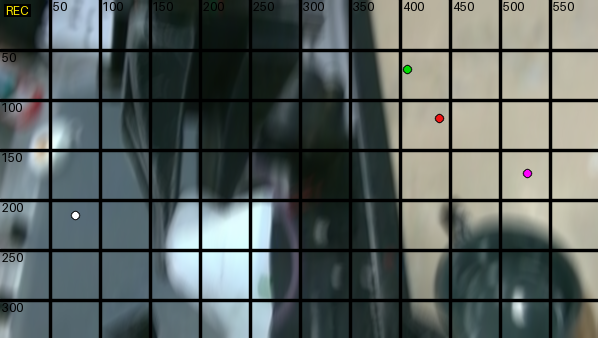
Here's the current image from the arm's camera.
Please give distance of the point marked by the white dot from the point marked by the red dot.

Approximately 50.2 cm

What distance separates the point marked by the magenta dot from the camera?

Approximately 48.4 cm

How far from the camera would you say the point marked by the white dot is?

Approximately 72.1 cm

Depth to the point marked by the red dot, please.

Approximately 54.9 cm

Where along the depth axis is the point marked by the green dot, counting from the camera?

Approximately 59.4 cm

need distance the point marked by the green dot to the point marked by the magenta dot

Approximately 18.2 cm

